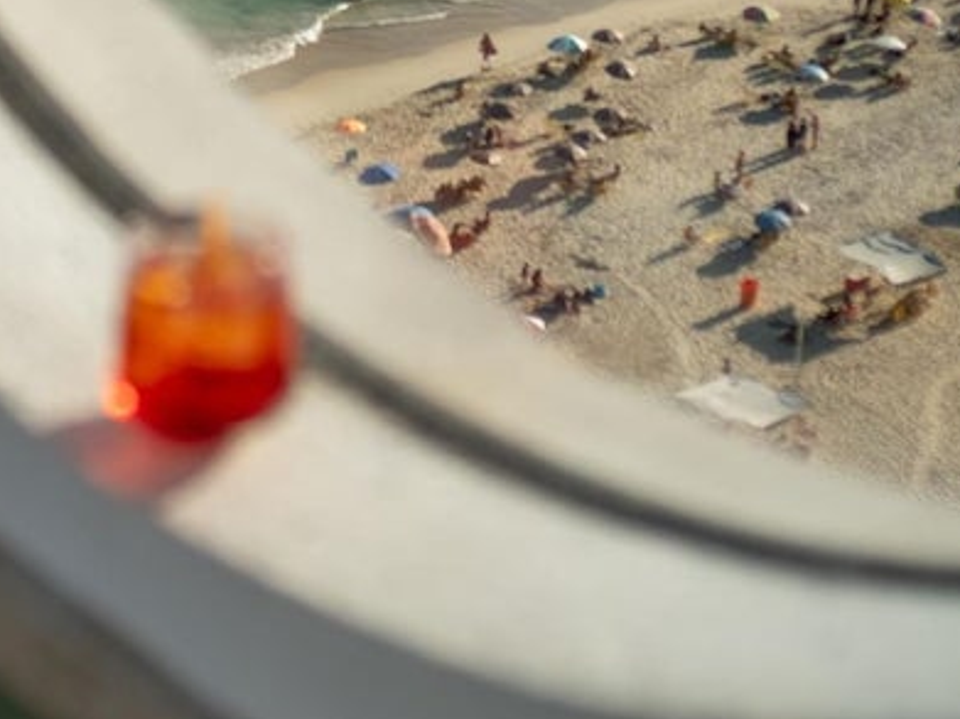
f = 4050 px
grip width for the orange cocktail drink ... 0.07 m
